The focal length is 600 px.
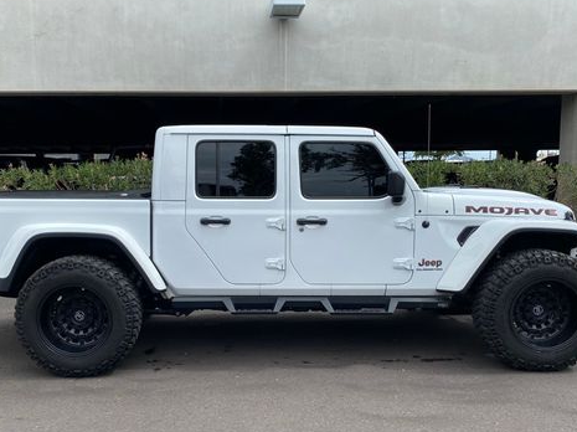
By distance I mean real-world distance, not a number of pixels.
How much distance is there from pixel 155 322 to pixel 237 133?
8.77ft

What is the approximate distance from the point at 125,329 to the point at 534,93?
8.05 metres

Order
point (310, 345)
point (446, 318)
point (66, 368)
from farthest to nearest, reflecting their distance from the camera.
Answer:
point (446, 318), point (310, 345), point (66, 368)

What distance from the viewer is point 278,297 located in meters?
4.98

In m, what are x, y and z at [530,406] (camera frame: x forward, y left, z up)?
(4.28, -1.69, -1.33)

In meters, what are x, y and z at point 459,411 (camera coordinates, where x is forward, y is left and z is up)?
(4.18, -1.18, -1.35)

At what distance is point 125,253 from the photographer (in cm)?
476

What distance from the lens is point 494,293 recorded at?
4.90m

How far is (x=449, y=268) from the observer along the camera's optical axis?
5.01 metres

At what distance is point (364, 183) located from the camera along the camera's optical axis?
199 inches

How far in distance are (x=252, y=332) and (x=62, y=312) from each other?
2.06m

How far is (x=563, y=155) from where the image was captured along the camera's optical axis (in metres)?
10.6

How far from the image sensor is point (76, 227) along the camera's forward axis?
4671 mm

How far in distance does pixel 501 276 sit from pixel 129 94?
6756 millimetres

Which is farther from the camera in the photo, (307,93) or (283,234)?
(307,93)

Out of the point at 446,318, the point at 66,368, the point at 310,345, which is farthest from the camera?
the point at 446,318

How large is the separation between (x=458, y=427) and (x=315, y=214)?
1922 millimetres

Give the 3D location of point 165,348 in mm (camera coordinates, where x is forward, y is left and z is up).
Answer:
(5587, 1155, -1242)

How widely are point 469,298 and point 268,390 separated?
1937 mm

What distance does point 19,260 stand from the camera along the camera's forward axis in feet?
15.3

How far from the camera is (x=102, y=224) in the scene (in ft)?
15.6

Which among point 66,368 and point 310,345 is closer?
point 66,368

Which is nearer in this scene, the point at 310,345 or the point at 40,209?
the point at 40,209
